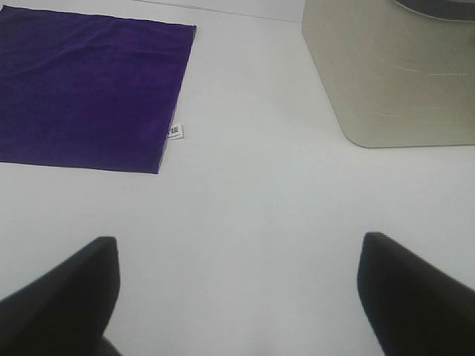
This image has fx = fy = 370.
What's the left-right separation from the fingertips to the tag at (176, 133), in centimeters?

left: 7.1 centimeters

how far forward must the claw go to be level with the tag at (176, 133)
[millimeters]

359 millimeters

